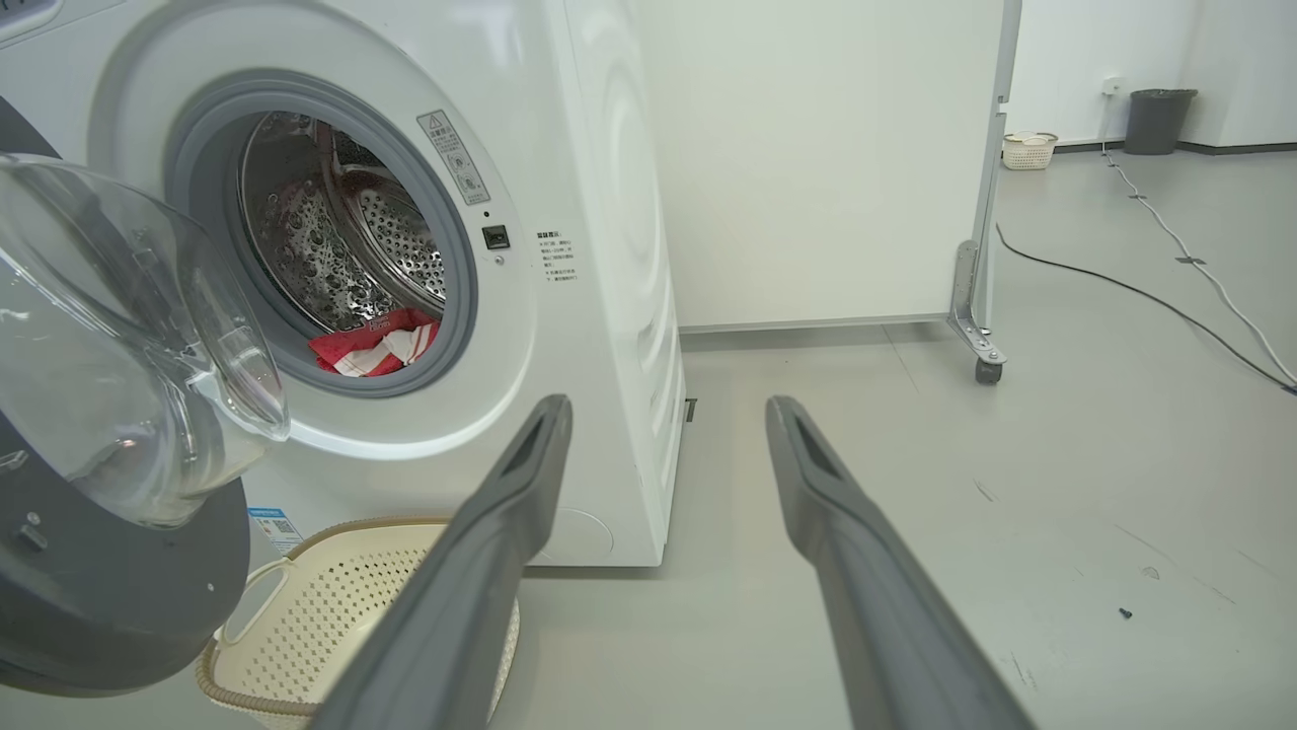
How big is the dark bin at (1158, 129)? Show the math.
Actual span ≈ 28.7 cm
Opposite edges: (1155, 154), (1164, 90)
Span in the image = √((1164 - 1155)² + (154 - 90)²) = 65 px
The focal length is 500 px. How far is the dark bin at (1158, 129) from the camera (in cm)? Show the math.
Distance = focal length · actual span / span in the image = 500 · 28.7 / 65 = 220.8 cm
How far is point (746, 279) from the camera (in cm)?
109.3
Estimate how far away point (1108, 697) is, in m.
0.50
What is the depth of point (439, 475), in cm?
62.9
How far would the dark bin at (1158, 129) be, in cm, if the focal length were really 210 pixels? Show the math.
Distance = focal length · actual span / span in the image = 210 · 28.7 / 65 = 92.7 cm
